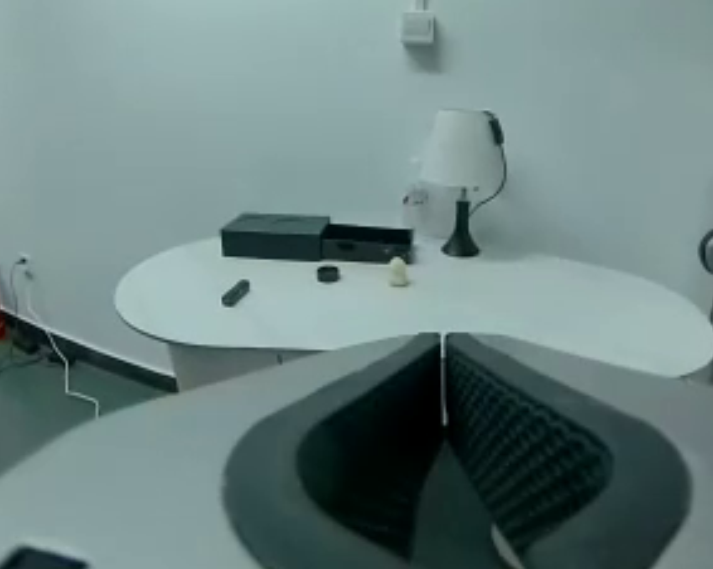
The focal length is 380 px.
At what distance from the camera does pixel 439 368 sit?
0.117 metres

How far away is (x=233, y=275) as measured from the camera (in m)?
0.857

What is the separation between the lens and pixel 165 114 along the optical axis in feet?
3.683

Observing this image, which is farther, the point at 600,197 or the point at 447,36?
the point at 600,197

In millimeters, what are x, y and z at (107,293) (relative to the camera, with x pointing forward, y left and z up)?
(1503, 998, -87)

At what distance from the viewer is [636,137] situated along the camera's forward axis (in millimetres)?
817

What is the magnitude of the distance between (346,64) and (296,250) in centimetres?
52.1

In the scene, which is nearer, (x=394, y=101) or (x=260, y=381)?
(x=260, y=381)

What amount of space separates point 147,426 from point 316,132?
3.461 feet

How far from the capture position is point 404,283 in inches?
31.79

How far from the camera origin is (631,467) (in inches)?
2.03

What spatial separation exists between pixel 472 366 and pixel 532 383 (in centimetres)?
2.1

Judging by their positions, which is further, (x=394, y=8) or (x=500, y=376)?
(x=394, y=8)

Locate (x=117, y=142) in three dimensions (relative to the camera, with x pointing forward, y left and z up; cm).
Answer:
(121.4, 86.1, 43.5)

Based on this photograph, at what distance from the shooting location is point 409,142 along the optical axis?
0.975 m

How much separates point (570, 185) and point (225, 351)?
0.920 metres

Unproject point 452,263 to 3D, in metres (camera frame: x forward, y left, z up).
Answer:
(0.912, -0.228, 0.046)

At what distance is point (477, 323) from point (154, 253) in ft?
3.803

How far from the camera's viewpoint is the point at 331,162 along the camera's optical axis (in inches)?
41.42

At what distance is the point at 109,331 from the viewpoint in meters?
1.586

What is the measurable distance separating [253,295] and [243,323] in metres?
0.102
